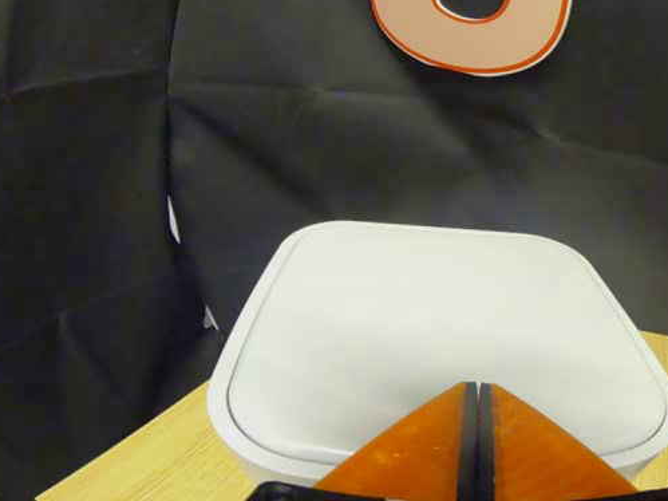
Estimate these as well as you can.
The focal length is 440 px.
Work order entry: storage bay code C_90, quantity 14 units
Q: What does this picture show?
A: A white object with a smooth, rounded top sits on a light wooden surface in front of a black backdrop, with orange gripper fingers at the bottom edge.
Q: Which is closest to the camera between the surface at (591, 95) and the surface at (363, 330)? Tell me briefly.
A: Going with the surface at (363, 330).
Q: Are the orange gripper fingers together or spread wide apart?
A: Close together
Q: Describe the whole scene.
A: A white, rounded-cornered object that looks like a lidded container rests on a light wood surface, with the gripper's orange fingers in front of it. Behind it hangs a creased black sheet with a couple of small pale gaps or tears on the left. Part of a pale, peach-coloured cutout with a red-orange outline shows at the top.
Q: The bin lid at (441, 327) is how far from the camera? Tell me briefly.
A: About 21.7 centimeters.
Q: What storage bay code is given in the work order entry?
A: The storage bay code is C_90.
